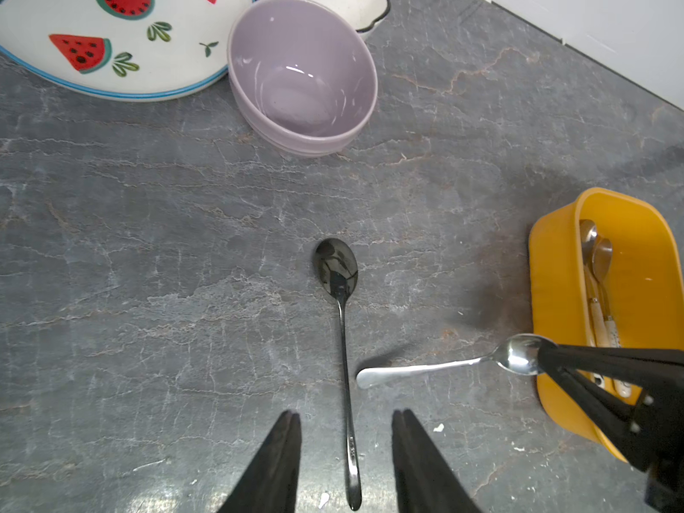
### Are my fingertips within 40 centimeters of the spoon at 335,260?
yes

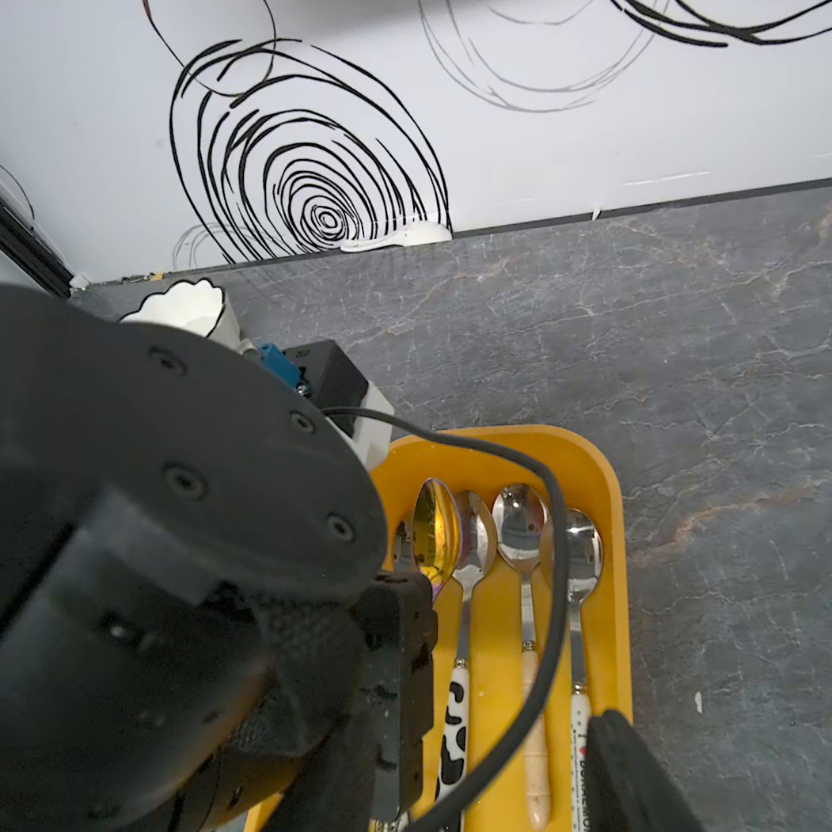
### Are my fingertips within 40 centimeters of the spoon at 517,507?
yes

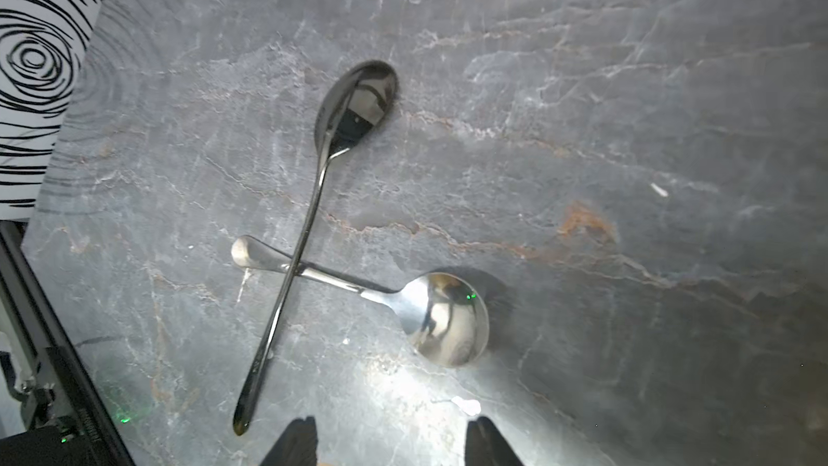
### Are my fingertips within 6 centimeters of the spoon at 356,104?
no

